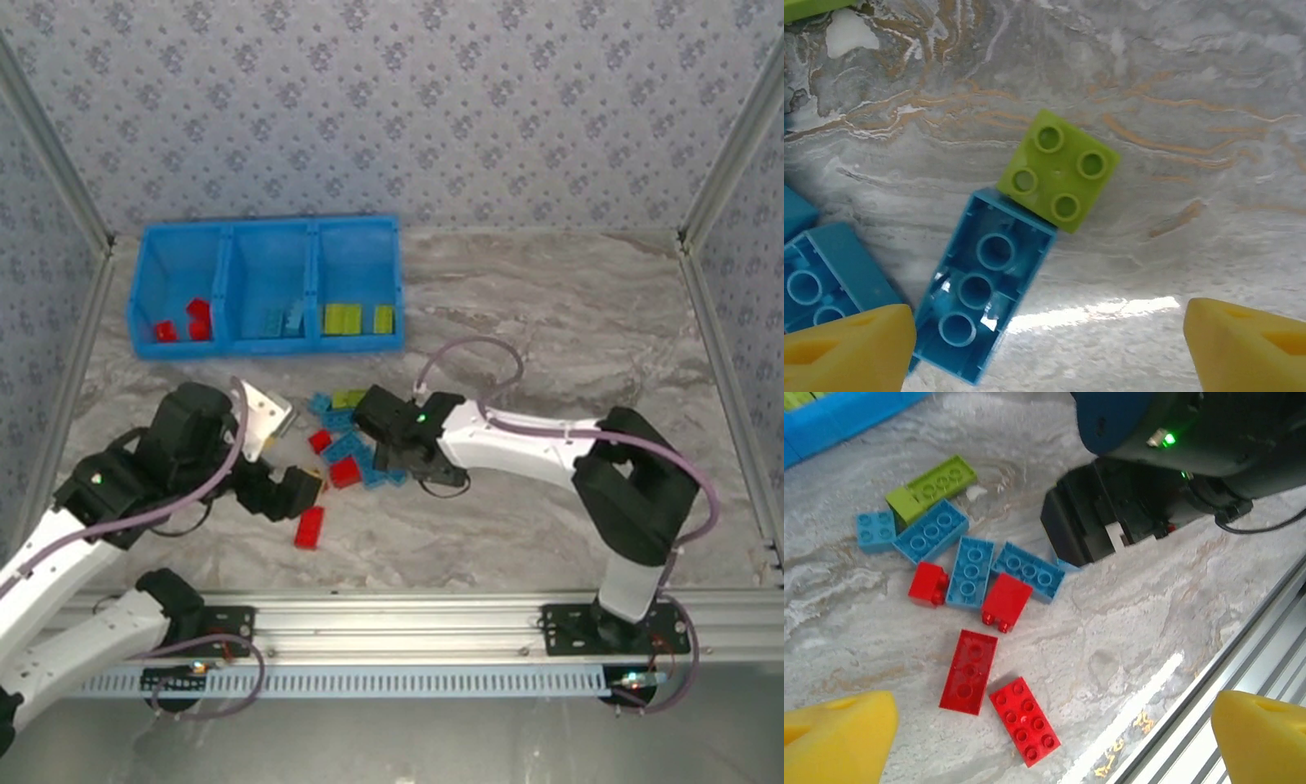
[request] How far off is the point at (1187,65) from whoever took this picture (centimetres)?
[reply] About 11.8 centimetres.
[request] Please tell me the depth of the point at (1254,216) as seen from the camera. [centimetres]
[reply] About 12.3 centimetres.
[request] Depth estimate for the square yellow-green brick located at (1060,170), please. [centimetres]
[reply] About 10.6 centimetres.
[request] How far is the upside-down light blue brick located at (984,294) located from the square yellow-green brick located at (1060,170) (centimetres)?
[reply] About 5.2 centimetres.
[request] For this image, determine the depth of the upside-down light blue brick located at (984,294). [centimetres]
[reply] About 11.4 centimetres.
